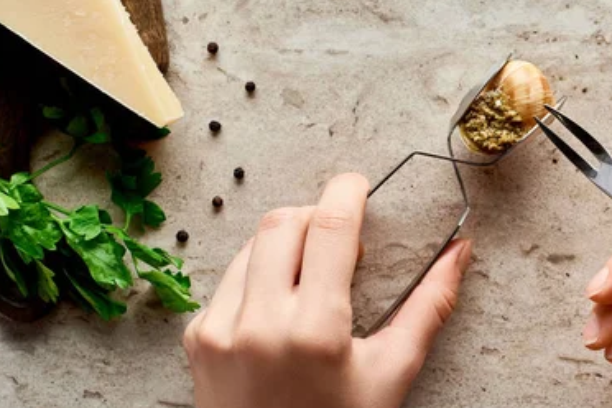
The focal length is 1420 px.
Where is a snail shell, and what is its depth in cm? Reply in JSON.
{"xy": [507, 109], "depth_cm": 54.6}
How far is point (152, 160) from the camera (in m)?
0.564
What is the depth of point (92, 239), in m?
0.538
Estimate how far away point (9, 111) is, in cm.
55.6
